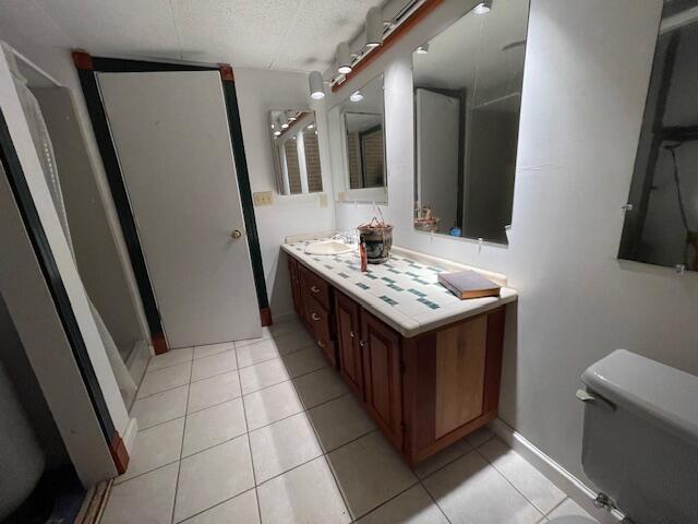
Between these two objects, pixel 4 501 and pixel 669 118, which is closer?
pixel 669 118

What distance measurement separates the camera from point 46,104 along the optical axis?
1.71m

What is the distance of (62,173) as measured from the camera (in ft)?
5.92

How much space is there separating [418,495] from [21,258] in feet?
5.83

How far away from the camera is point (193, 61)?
205cm

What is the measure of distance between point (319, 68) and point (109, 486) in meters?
2.92

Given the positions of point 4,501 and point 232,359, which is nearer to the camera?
point 4,501

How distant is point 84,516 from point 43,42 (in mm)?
2518

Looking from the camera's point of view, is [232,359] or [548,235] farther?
[232,359]

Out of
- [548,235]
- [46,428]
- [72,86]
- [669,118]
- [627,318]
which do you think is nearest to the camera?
[669,118]

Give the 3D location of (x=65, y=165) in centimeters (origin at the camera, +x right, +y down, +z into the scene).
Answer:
(-185, -63, 180)

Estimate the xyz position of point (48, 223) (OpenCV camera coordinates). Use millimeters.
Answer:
(-1212, -156, 1111)

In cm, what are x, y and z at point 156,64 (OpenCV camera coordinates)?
(-141, -144, 201)

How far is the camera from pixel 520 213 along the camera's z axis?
1.09 metres

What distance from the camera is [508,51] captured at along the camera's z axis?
105 centimetres

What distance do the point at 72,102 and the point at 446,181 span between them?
234 cm

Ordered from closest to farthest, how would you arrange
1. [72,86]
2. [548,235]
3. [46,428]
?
1. [548,235]
2. [46,428]
3. [72,86]

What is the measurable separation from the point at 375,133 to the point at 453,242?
97cm

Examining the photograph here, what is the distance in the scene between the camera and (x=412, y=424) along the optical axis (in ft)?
3.57

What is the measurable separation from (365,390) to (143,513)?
1.05 metres

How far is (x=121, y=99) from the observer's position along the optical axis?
6.07 feet

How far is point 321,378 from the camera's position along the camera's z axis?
1.87 meters

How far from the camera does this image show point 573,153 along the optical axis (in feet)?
2.97
